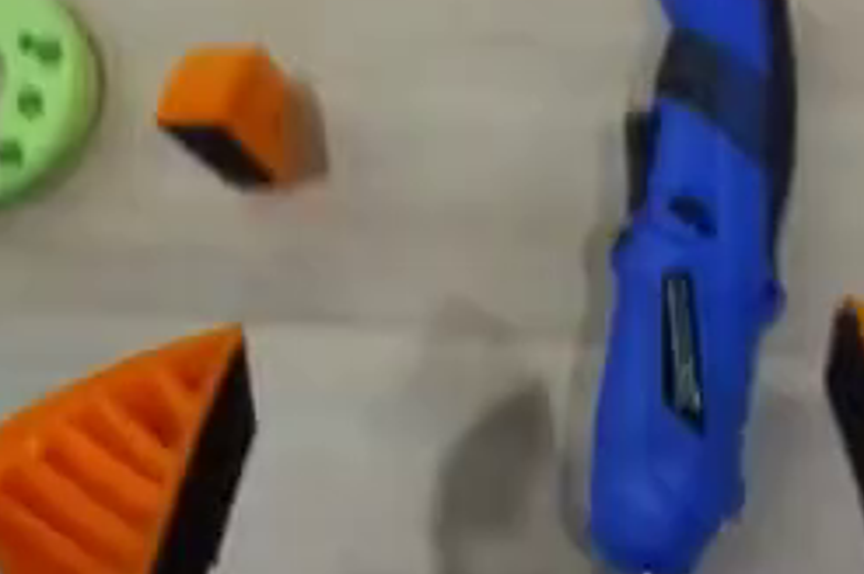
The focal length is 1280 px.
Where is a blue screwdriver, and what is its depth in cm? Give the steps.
Position in the image: (715, 131)
Opposite edges: (615, 302), (775, 319)
Span in the image = sqrt((775 - 615)^2 + (319 - 302)^2) = 161 px
Real span: about 5.1 cm
Distance = focal length * real span / span in the image = 1280 * 5.1 / 161 = 40.5 cm
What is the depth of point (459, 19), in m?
0.46
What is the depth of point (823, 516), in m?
0.42
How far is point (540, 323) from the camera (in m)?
0.43
